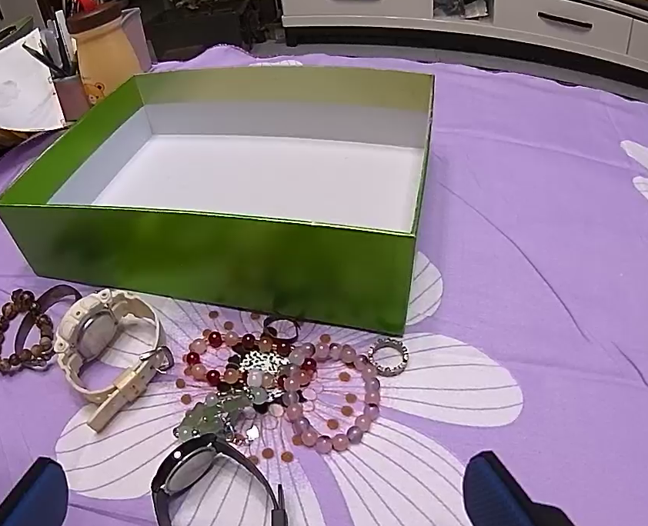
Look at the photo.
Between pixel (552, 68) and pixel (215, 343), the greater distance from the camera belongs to pixel (552, 68).
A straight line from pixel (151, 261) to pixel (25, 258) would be 12.3 cm long.
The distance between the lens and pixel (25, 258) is 30.3 cm.
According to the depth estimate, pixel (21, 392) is 24.3 cm from the camera.
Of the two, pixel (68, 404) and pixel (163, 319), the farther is pixel (163, 319).
